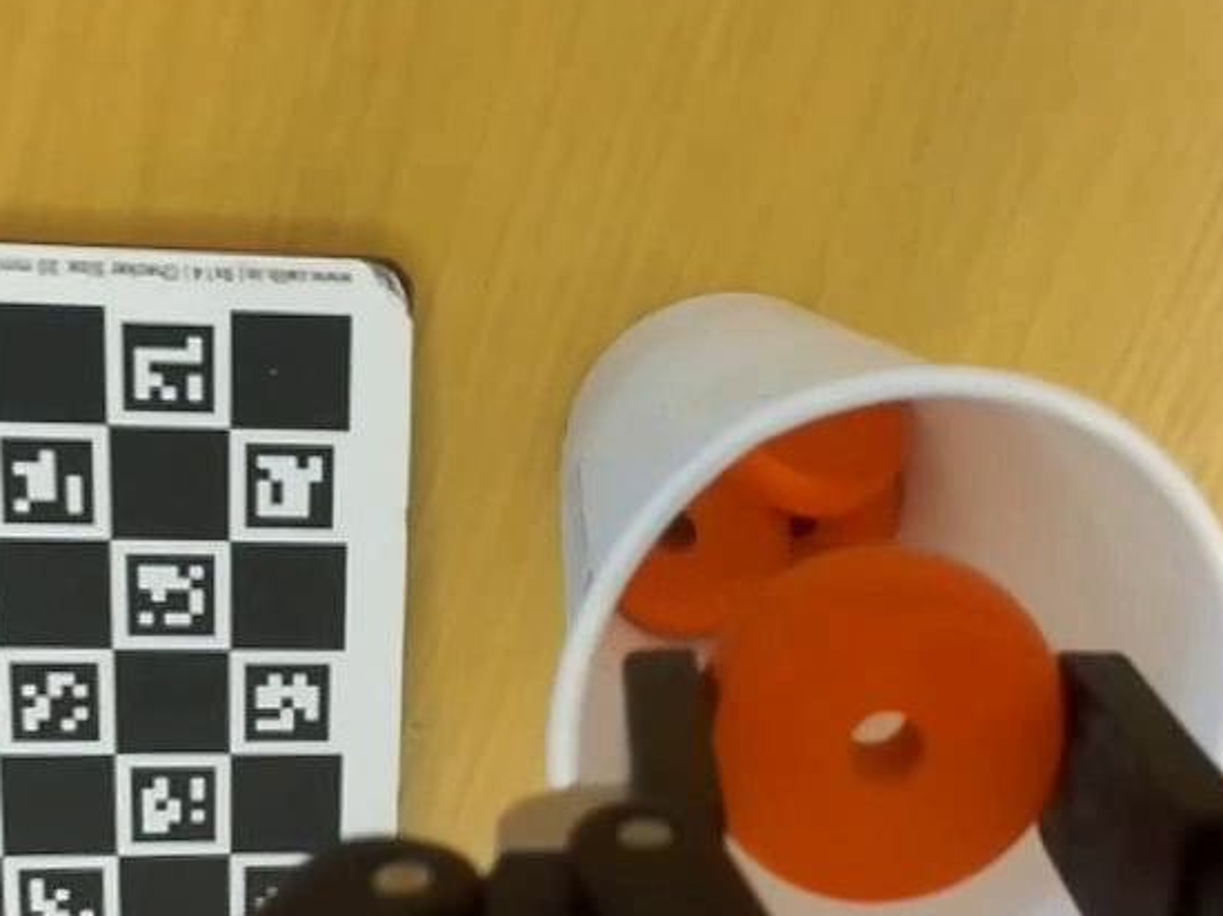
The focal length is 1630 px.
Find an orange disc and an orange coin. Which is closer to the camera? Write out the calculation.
Orange disc: at (892, 699), depth ≈ 16.2 cm
Orange coin: at (714, 561), depth ≈ 28.2 cm
Compare the depths: 16.2 < 28.2
Answer: orange disc
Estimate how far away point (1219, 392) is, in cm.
30.7
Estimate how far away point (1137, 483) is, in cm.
19.6
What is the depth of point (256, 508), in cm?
27.9
